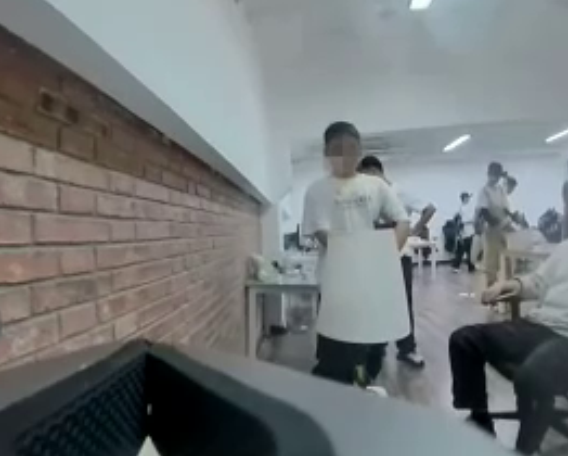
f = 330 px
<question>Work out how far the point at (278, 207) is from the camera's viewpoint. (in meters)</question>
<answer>3.314 meters.</answer>
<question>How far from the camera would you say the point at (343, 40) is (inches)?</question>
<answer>126.2 inches.</answer>
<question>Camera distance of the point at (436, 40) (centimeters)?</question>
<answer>314.9 centimeters.</answer>
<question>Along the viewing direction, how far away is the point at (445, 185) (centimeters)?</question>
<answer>470.8 centimeters.</answer>
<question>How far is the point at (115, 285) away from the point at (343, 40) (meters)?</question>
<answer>3.422 meters.</answer>
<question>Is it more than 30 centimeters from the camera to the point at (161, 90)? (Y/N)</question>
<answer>Y.</answer>
